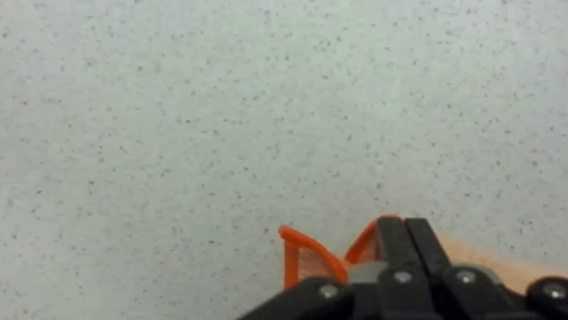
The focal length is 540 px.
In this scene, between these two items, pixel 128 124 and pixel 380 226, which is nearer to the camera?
pixel 380 226

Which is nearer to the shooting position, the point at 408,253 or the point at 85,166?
the point at 408,253

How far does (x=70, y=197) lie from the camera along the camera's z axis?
0.28 m

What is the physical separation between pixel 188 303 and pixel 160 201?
0.05m

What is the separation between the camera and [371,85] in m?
0.25

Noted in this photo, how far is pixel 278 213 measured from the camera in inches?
10.27

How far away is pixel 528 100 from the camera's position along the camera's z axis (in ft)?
0.78

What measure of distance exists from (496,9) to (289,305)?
185mm

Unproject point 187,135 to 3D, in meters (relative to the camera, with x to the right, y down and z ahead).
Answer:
(-0.048, -0.012, 0.268)

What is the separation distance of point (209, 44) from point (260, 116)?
0.04 m

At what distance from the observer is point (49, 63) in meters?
0.28

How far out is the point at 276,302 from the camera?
115mm

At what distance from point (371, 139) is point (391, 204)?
3.2 centimetres

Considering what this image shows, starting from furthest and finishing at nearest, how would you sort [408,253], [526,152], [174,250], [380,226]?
[174,250]
[526,152]
[380,226]
[408,253]

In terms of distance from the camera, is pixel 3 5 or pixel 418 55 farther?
pixel 3 5

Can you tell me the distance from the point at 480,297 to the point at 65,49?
24.1 centimetres

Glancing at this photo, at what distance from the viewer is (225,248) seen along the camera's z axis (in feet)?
0.88

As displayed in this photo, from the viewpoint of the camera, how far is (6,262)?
0.955 feet

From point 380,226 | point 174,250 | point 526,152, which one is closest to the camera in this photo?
point 380,226

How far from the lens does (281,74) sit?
259 mm

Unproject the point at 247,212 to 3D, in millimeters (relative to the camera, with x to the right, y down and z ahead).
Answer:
(-18, 26, 264)

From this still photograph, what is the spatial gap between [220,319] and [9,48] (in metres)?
0.18

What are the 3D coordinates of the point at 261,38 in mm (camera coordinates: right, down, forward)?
(-10, -58, 260)
